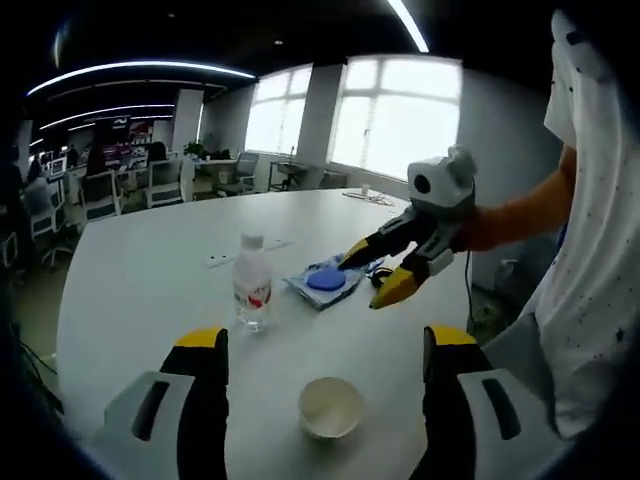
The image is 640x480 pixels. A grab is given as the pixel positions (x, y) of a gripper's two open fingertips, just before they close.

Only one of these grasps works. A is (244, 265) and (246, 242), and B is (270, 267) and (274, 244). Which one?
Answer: A

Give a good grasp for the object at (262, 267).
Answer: [[226, 251], [276, 257]]

